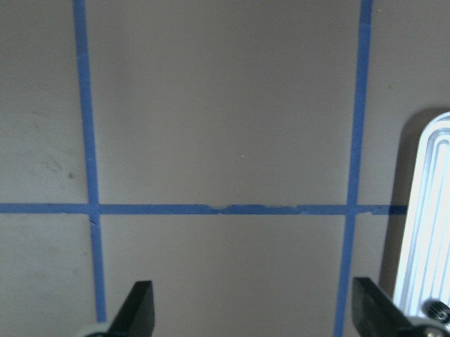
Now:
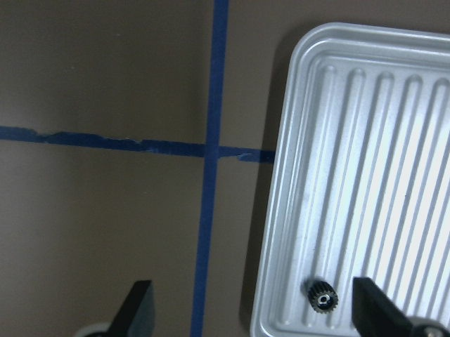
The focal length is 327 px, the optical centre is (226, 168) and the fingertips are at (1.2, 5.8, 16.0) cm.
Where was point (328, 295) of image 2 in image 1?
[445, 312]
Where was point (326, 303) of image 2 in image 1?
[444, 318]
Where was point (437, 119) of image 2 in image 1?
out of view
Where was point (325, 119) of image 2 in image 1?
[444, 180]
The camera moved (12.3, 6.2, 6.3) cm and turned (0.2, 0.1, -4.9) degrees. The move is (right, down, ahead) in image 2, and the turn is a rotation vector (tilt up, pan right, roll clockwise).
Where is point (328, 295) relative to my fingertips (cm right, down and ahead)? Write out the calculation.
Same point in image 1: (445, 312)
Lens distortion: small
Corrected for the turn = (445, 312) rotated by (-0.2, -0.1, 4.9) degrees = (431, 331)
Shift in x = 431 - 328 = 103 px
Pixels from centre = 431 - 226 = 205 px
Depth = (focal length * move right - pixels from centre * move ahead) / shift = (327 * 12.3 - 205 * 6.3) / 103 = (4022.1 - 1291.5) / 103 = 2730.6 / 103 = 26.5 cm
Right of the camera = (x - centre x) * depth / focal length = (328 - 226) * 26.5 / 327 = 8.3 cm
Down from the camera = (y - centre y) * depth / focal length = (295 - 168) * 26.5 / 327 = 10.3 cm
From the fingertips = (right, down, depth) - fingertips = (8.3, 10.3, 26.5) - (1.2, 5.8, 16.0) = (7.1, 4.5, 10.5) cm
Would closing now pinch that exact spot? no
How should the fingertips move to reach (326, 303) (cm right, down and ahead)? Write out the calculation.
Same point in image 1: (444, 318)
Lens distortion: small
Corrected for the turn = (444, 318) rotated by (-0.2, -0.1, 4.9) degrees = (430, 337)
Shift in x = 430 - 326 = 104 px
Pixels from centre = 430 - 226 = 204 px
Depth = (focal length * move right - pixels from centre * move ahead) / shift = (327 * 12.3 - 204 * 6.3) / 104 = (4022.1 - 1285.2) / 104 = 2736.9 / 104 = 26.3 cm
Right of the camera = (x - centre x) * depth / focal length = (326 - 226) * 26.3 / 327 = 8.0 cm
Down from the camera = (y - centre y) * depth / focal length = (303 - 168) * 26.3 / 327 = 10.9 cm
From the fingertips = (right, down, depth) - fingertips = (8.0, 10.9, 26.3) - (1.2, 5.8, 16.0) = (6.8, 5.1, 10.3) cm
Would closing now pinch that exact spot? no
